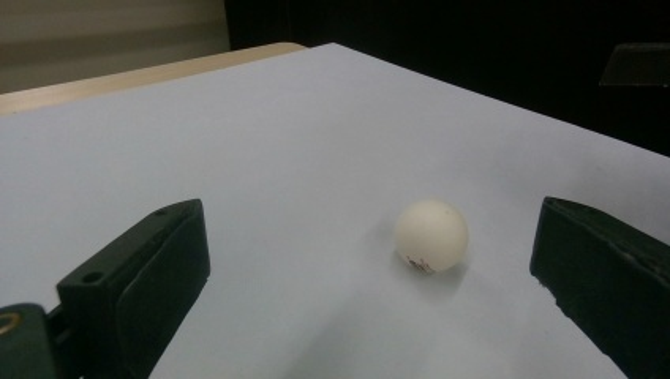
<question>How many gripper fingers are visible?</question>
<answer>Two</answer>
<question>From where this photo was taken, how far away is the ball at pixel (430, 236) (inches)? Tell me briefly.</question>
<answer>Roughly 6.9 inches from the viewpoint.</answer>
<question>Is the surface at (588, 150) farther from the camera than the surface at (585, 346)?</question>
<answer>Yes</answer>
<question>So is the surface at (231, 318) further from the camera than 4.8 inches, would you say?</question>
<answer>Yes</answer>
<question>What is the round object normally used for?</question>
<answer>Playing table tennis</answer>
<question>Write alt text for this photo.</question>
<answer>A small white ball sits on a pale tabletop between two dark gripper fingers.</answer>
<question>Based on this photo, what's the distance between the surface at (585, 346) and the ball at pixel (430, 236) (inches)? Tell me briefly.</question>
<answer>They're about 3.8 inches apart.</answer>
